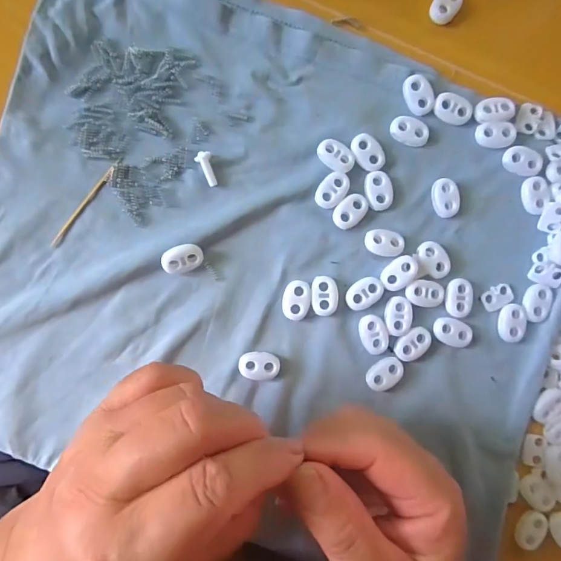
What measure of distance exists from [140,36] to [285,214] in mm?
128

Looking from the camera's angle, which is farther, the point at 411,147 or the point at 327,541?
the point at 411,147

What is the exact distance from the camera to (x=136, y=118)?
0.750 feet

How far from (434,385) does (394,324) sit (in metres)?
0.042

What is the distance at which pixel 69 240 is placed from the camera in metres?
0.227

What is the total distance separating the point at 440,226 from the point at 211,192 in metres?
0.134

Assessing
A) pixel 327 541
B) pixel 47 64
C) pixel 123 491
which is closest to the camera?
pixel 123 491

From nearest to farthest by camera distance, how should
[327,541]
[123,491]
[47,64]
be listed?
[123,491] → [327,541] → [47,64]

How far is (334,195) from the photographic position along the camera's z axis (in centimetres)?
23.3

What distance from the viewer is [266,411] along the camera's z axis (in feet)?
0.754

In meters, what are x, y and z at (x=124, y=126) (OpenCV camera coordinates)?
(-0.087, -0.086, 0.229)

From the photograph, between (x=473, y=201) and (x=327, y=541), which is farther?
(x=473, y=201)

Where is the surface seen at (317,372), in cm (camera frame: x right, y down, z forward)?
(2.1, 5.2, 23.4)

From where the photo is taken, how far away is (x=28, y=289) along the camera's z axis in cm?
22.3

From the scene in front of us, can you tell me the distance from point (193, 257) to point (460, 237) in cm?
15.5

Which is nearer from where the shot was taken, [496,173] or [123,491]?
[123,491]

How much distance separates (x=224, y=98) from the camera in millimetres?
234

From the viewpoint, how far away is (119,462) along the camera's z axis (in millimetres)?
137

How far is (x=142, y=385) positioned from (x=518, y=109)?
0.257m

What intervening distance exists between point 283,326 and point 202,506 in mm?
115

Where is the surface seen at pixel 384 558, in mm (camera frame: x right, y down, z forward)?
(40, 106, 157)

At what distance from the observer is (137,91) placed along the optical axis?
0.229m

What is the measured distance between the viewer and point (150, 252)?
22.6 centimetres
